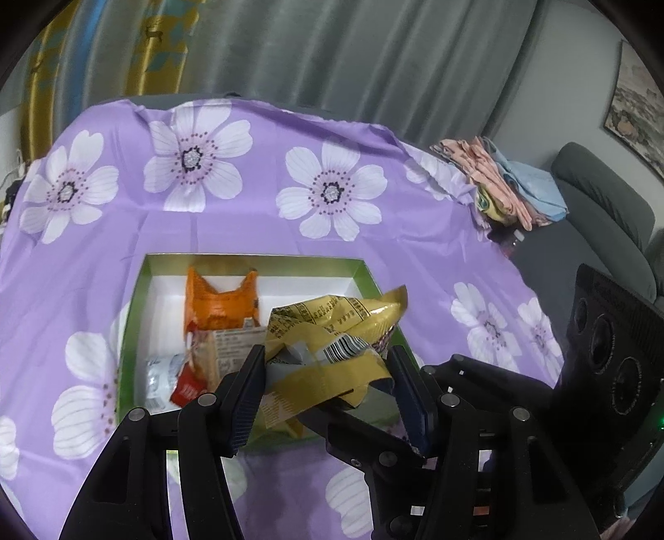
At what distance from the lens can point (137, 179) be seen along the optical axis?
354 mm

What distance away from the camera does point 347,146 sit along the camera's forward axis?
48.8 cm

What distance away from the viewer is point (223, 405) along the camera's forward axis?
0.07 meters

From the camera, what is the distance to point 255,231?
16.54 inches

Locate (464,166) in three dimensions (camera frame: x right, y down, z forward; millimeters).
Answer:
(391, -339, 611)

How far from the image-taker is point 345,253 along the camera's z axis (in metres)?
0.45

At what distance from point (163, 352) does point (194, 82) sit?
85.2cm

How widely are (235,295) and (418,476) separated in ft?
0.75

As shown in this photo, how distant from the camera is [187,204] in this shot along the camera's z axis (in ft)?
1.39

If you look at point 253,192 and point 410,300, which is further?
point 253,192

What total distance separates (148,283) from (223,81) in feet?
2.51

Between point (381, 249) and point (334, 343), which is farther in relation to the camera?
point (381, 249)

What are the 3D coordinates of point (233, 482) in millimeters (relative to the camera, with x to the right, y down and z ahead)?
(-84, 174, 163)

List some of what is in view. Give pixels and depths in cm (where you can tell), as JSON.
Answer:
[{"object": "orange packet", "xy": [220, 303], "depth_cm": 23.9}, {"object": "cracker pack", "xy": [226, 349], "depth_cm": 16.9}, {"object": "crumpled yellow snack packet", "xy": [332, 353], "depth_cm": 10.4}, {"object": "silver-and-red wrapper", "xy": [170, 382]}, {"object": "green box", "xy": [361, 268], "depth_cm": 32.9}, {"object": "purple flowered cloth", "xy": [249, 216], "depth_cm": 45.4}]

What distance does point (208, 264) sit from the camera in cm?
25.9

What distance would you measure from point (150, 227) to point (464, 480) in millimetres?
461

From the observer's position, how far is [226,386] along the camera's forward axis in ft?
0.28

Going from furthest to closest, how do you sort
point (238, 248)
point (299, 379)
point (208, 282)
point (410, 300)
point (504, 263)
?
point (504, 263), point (410, 300), point (238, 248), point (208, 282), point (299, 379)
